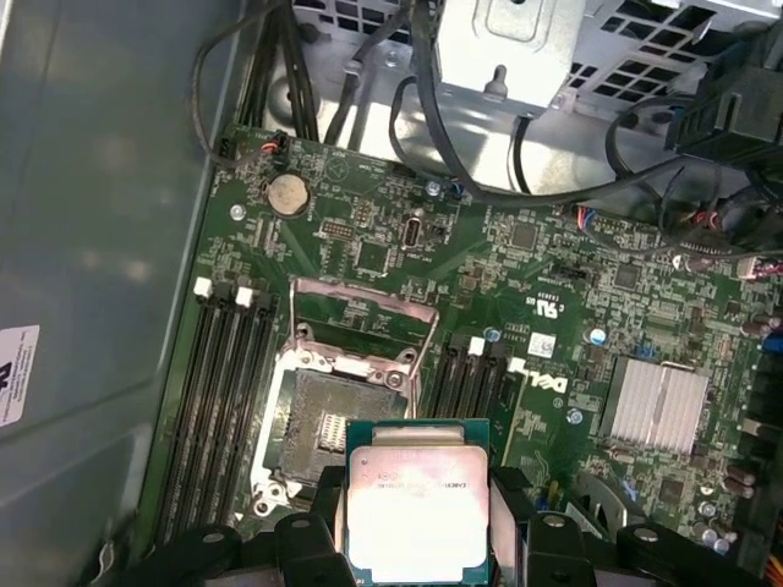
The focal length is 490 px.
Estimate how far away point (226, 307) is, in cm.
23.8
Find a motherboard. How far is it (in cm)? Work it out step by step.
Position in the image: (362, 292)
Edge pixels: (177, 335), (735, 455)
Size in the image = √((735 - 177)² + (455 - 335)²) = 571 px
Real size ≈ 30.4 cm
Depth = focal length · real size / size in the image = 490 · 30.4 / 571 = 26.1 cm
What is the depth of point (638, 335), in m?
0.257
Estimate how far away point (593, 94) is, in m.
0.260
